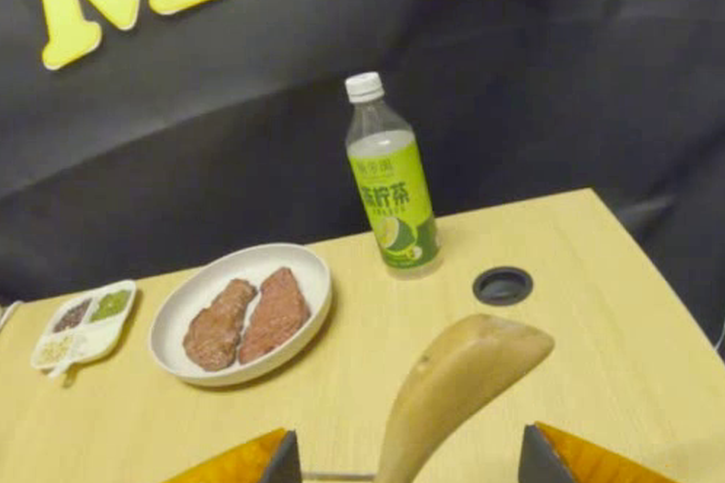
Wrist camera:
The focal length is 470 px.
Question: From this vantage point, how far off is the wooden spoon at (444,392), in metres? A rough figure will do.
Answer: 0.12 metres

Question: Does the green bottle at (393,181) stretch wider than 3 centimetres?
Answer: yes

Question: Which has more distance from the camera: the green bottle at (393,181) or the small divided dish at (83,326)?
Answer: the small divided dish

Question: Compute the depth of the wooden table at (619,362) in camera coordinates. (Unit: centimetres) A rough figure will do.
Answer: 29 centimetres

